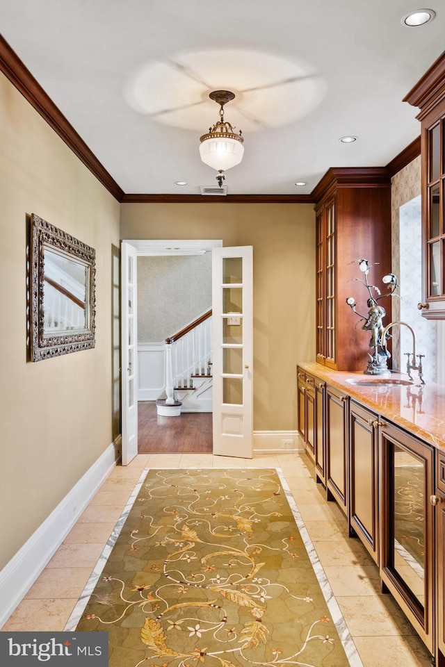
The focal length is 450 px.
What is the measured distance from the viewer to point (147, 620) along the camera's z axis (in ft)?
6.76

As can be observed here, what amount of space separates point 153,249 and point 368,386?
282 cm

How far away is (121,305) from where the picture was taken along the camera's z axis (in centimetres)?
455

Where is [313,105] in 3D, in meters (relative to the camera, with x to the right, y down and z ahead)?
(0.56, -1.40, 2.72)

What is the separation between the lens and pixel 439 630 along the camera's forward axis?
63.2 inches

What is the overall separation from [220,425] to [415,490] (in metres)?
3.02

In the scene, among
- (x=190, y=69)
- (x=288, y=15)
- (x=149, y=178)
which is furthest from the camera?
(x=149, y=178)

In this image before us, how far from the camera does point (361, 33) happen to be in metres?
2.04

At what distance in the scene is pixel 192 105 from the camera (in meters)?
2.71

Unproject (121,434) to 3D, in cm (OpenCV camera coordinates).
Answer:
(-105, 105, 461)

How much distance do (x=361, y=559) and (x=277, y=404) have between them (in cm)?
228

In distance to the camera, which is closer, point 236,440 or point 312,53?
point 312,53

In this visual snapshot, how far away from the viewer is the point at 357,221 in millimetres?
3979

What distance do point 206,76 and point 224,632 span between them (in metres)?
2.73

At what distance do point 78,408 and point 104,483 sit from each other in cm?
96

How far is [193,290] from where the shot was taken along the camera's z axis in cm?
856

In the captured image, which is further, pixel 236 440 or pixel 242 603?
pixel 236 440

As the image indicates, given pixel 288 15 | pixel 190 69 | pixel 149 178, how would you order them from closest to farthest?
1. pixel 288 15
2. pixel 190 69
3. pixel 149 178

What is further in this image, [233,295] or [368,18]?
[233,295]

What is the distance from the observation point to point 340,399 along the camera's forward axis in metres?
3.01

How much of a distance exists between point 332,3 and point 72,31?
114 cm

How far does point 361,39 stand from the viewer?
2084 mm

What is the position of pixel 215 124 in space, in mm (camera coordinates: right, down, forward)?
(-42, -1341, 2850)
